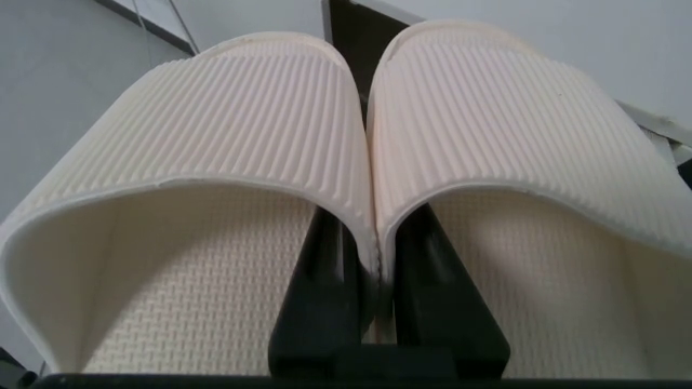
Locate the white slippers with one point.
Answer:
[238,130]

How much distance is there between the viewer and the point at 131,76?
1.509 meters
